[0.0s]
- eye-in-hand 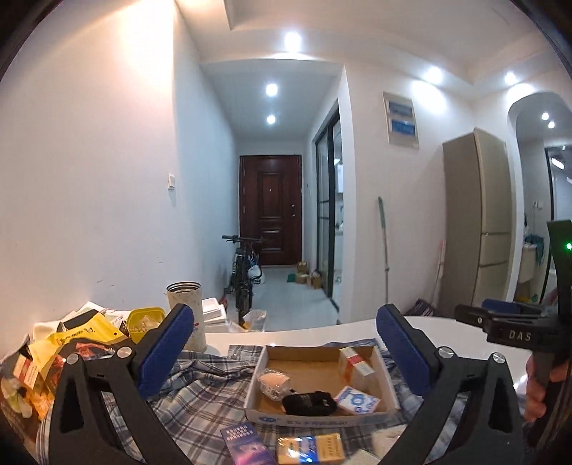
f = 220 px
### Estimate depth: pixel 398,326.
8.4 centimetres

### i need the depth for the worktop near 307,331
58.3 centimetres

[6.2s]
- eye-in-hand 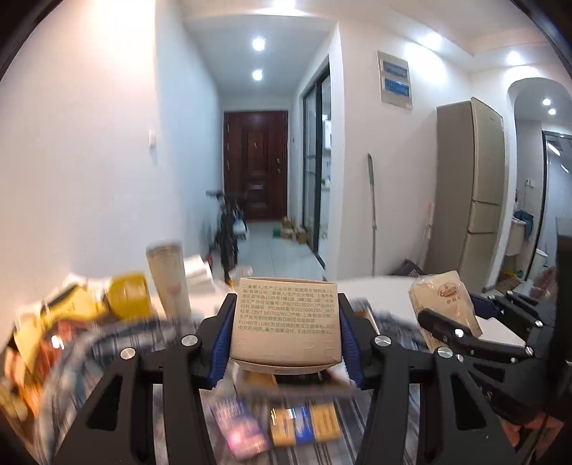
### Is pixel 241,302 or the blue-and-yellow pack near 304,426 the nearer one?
pixel 241,302

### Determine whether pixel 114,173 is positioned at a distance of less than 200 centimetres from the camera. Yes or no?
yes

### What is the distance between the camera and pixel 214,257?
239.1 centimetres

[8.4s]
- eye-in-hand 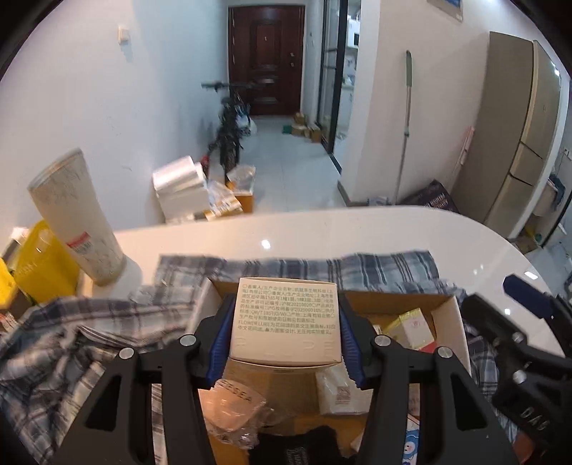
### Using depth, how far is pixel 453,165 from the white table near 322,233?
170.4 centimetres

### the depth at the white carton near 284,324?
9.1 centimetres

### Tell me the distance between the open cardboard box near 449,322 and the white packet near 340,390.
12.7 centimetres

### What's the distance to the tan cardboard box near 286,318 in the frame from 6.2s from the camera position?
9.1 centimetres

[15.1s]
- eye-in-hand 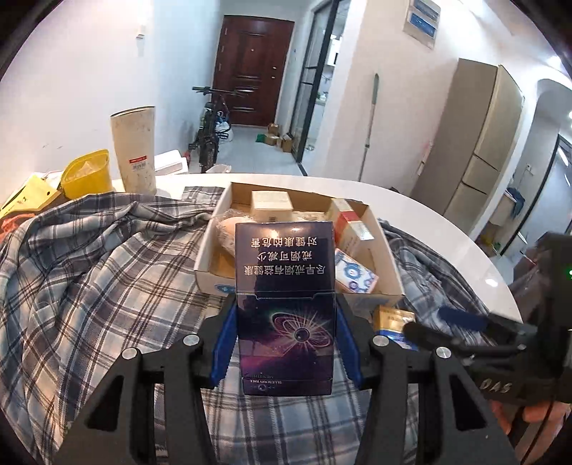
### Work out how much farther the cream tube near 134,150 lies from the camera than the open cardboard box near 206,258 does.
3.9 centimetres

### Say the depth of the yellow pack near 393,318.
22.1 centimetres

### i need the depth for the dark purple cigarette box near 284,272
10.4 centimetres

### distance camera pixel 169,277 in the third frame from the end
40.1 centimetres

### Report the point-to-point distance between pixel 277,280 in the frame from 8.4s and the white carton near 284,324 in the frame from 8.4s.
2.2 centimetres

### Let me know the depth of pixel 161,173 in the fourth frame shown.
110.0 centimetres

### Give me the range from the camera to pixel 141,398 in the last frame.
4.6 centimetres

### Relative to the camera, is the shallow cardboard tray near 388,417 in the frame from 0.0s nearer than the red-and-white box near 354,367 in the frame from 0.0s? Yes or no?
yes

